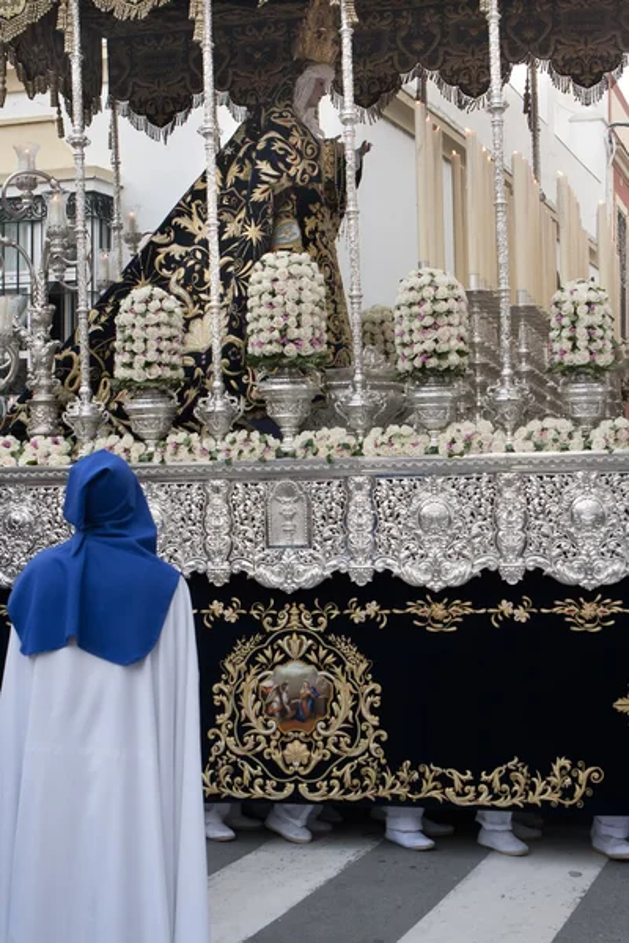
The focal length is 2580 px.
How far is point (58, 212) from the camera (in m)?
13.46
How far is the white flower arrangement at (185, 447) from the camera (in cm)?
1132.0
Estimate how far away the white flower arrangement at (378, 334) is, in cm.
1454.1
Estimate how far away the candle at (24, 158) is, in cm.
1378.1
